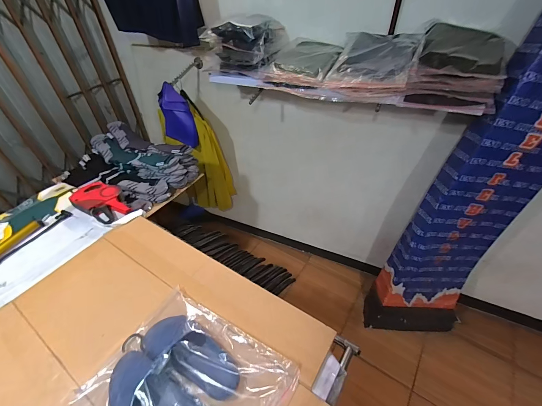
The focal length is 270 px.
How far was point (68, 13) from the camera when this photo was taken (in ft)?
5.218

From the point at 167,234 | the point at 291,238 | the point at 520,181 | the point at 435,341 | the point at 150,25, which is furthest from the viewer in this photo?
the point at 291,238

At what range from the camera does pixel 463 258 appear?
51.34 inches

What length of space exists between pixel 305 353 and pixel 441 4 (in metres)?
1.301

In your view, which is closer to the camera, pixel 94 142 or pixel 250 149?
pixel 94 142

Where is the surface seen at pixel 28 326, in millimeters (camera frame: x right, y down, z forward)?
(-572, 291, 627)

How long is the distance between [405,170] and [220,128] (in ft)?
3.817

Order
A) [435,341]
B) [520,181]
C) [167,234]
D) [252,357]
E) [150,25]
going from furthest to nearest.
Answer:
[435,341]
[150,25]
[520,181]
[167,234]
[252,357]

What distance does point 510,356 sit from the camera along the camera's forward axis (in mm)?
1320

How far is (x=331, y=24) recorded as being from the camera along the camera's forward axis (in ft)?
4.069

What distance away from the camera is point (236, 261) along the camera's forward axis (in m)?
1.070

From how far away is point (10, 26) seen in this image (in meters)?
1.427

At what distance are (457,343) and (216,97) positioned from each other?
6.440 feet

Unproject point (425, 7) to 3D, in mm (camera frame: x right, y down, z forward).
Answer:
(608, -769, 1042)

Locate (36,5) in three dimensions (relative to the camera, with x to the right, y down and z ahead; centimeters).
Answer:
(-129.3, -109.0, 146.2)

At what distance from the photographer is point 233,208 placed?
197.5 centimetres

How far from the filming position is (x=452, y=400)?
1.258 metres

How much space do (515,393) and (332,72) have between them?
170.1cm

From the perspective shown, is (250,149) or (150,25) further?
(250,149)

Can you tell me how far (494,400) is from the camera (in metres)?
1.252

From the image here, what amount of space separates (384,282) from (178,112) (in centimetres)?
144.3

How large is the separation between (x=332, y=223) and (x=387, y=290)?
540 millimetres

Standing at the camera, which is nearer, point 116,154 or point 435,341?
point 116,154
